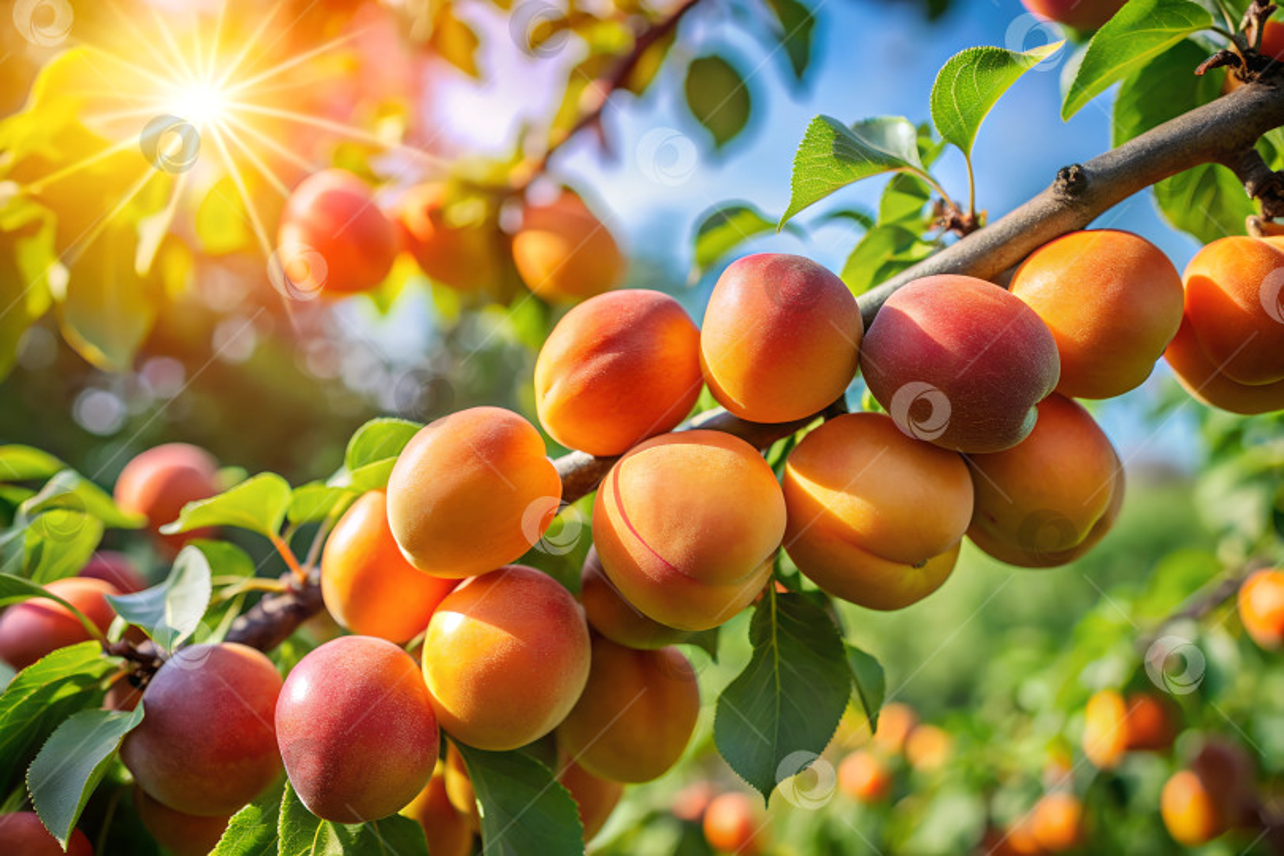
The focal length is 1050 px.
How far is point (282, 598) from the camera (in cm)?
32.9
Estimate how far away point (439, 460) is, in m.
0.261
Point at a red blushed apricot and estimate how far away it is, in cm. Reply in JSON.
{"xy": [688, 527], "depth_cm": 24.0}
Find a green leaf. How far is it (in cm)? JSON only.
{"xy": [783, 691], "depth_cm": 28.5}
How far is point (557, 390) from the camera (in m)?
0.275
